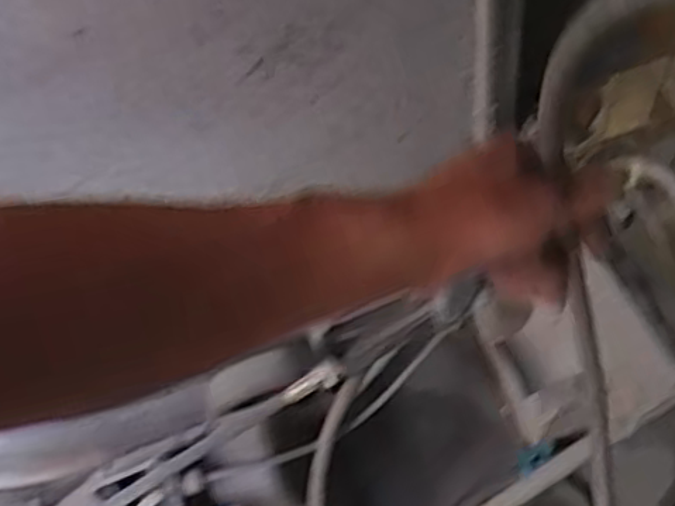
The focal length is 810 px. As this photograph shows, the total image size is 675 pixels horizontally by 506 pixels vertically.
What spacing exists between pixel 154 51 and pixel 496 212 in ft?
1.60

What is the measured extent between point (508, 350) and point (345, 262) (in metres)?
0.62

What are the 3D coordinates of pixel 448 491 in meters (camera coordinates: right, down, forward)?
(0.177, 0.370, 1.277)

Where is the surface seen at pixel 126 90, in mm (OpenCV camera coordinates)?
(-192, -153, 808)

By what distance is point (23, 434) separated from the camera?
1260 mm

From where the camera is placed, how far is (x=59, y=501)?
110.0cm

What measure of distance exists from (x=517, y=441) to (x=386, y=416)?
216 millimetres

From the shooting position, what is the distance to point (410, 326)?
94.8 cm

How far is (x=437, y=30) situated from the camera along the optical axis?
0.86 metres

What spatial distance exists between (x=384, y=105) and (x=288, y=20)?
17.1 cm

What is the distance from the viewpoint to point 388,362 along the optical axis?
1.04 m

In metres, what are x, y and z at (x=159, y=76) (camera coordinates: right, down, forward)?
(-0.162, -0.167, 0.806)

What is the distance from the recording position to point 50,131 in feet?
2.70

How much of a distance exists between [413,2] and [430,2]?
0.74 inches

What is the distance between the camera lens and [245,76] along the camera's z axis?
840 millimetres

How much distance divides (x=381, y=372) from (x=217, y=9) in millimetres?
496

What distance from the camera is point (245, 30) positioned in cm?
79.3

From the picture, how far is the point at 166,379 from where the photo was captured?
15.23 inches
